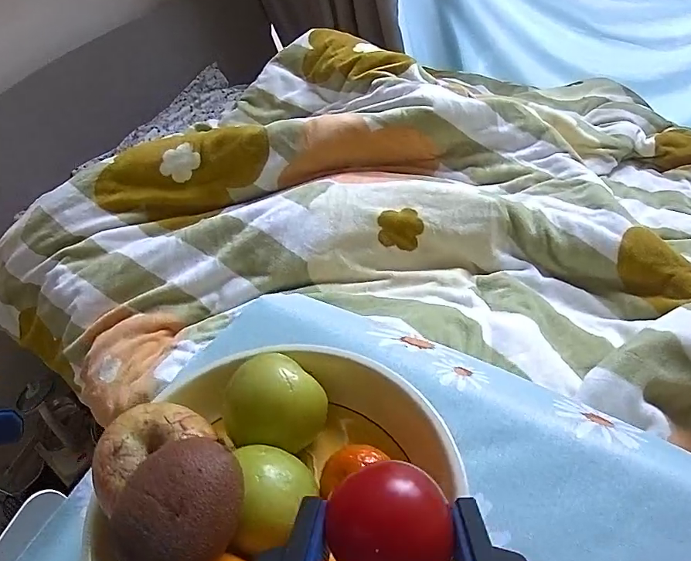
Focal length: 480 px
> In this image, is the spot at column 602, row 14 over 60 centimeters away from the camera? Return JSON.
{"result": true}
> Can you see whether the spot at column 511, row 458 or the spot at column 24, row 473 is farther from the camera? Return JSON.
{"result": "spot at column 24, row 473"}
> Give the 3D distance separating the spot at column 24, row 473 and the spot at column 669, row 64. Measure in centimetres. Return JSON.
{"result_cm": 214.7}
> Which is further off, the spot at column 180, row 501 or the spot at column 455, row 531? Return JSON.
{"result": "spot at column 180, row 501"}
